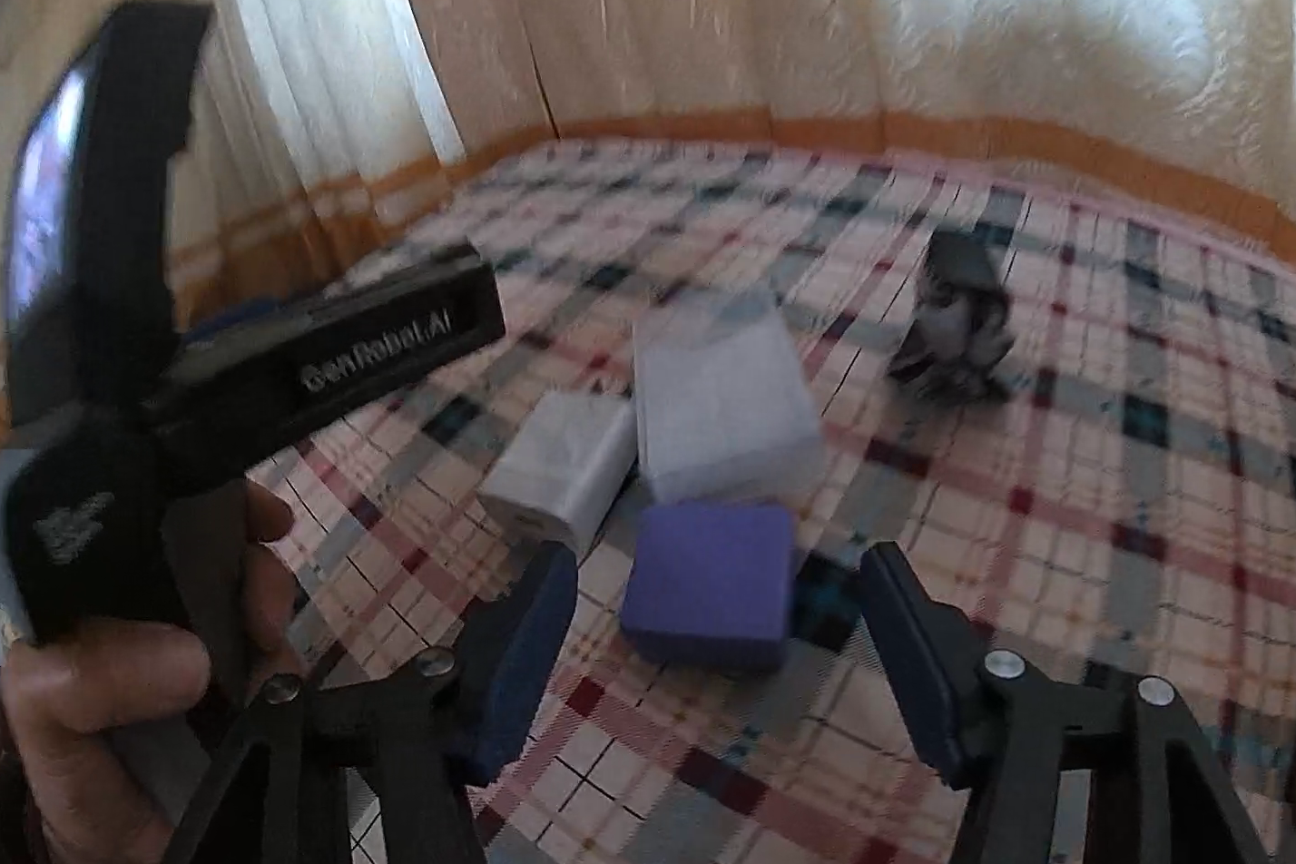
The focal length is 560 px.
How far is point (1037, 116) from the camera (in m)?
0.281
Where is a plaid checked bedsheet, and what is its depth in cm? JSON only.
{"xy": [1118, 508], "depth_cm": 13.7}
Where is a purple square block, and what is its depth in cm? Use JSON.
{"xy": [710, 585], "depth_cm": 12.7}
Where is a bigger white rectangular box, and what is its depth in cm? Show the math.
Position in the image: (723, 413)
Edge pixels: (633, 405), (812, 394)
Size in the image = √((812 − 633)² + (405 − 394)²) = 179 px
True size ≈ 5.5 cm
Distance = focal length × true size / size in the image = 560 × 5.5 / 179 = 17.2 cm
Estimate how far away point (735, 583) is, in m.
0.127
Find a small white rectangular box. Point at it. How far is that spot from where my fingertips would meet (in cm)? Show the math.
Where the fingertips would meet: pixel (720, 560), depth ≈ 12.9 cm
Small white rectangular box: pixel (564, 467), depth ≈ 16.1 cm
Ahead = object depth − fingertip depth = 16.1 − 12.9 = 3.2 cm
Right of the fingertips ≈ -4.6 cm
Down from the fingertips ≈ -1.8 cm
Distance = √(ahead² + right² + down²) = √(3.2² + (-4.6)² + (-1.8)²) = 5.9 cm
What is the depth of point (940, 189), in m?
0.295
